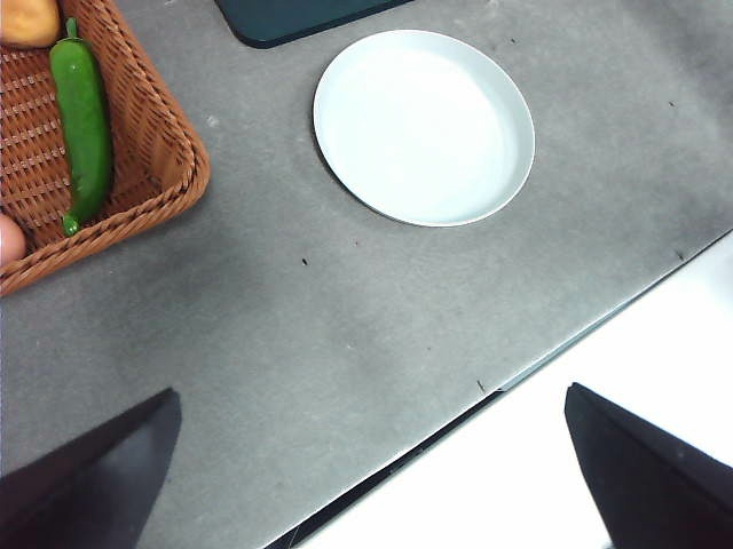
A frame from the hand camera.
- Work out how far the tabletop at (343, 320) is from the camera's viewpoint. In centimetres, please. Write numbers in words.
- thirty-eight centimetres
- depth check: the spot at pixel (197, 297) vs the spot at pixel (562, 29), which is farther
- the spot at pixel (562, 29)
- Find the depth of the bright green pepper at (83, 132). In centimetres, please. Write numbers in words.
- thirty-five centimetres
